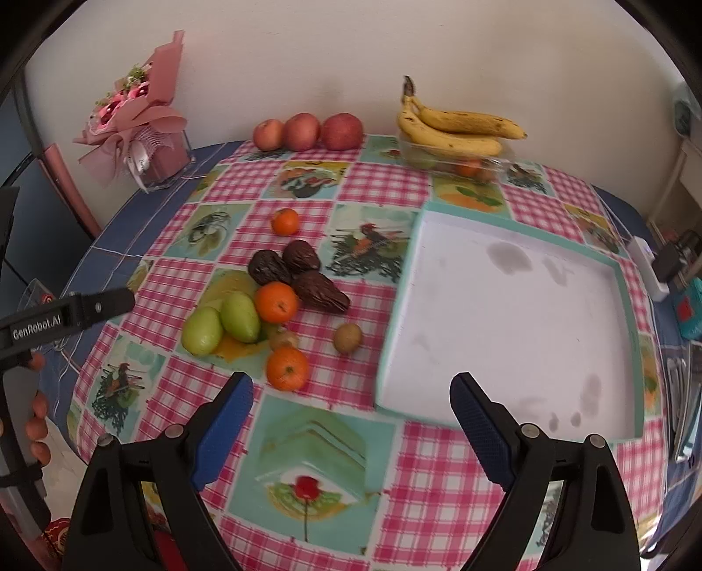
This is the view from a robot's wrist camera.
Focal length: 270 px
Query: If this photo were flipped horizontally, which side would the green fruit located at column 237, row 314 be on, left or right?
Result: Right.
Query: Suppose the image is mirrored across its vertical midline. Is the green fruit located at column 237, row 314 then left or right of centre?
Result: Right.
